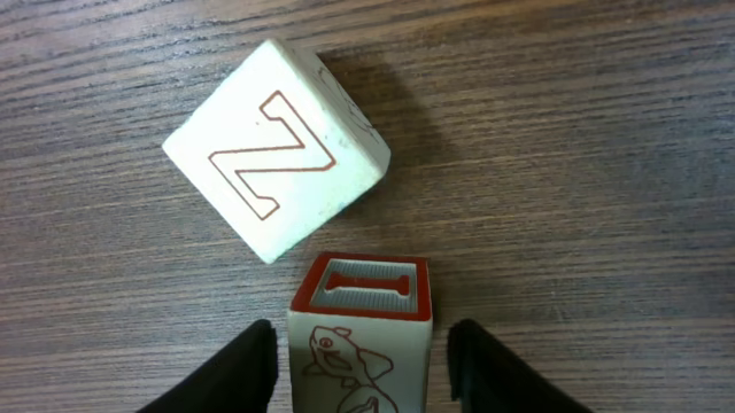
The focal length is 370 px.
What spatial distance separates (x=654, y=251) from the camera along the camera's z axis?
9.3cm

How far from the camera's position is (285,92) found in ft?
0.205

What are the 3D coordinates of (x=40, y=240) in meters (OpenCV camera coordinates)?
(-0.100, 0.010, 0.113)

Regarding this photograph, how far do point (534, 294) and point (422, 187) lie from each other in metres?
0.043

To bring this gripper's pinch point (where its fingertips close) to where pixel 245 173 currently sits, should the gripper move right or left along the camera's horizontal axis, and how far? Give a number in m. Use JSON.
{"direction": "left", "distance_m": 0.021}

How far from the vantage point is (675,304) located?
9.7cm

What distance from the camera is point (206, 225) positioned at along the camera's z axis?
0.345 feet

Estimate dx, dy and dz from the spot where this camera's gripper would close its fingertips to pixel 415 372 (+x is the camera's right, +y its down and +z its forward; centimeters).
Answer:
(1.1, 0.0, -1.8)

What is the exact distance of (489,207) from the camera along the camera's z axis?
94mm

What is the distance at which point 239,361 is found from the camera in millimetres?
70

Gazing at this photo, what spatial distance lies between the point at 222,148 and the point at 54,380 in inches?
5.04

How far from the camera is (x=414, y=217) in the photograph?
0.320 ft

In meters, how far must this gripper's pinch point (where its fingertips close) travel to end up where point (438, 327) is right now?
0.024

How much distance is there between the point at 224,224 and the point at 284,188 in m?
0.045

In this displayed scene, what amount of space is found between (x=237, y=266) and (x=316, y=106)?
64mm

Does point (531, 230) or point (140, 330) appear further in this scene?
point (140, 330)

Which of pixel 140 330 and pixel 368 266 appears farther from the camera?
pixel 140 330

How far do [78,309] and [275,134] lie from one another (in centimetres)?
10.5

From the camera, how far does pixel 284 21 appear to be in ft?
0.285

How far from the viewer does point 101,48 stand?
9.4cm

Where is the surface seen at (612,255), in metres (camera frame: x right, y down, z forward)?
(0.063, 0.012, 0.095)

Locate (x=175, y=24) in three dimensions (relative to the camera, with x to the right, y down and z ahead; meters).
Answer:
(-0.047, -0.045, 0.090)

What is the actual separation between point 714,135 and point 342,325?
0.306ft

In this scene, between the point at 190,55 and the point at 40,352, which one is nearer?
the point at 190,55

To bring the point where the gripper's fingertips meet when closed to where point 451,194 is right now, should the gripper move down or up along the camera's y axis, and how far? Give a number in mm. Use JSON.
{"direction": "up", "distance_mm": 37}
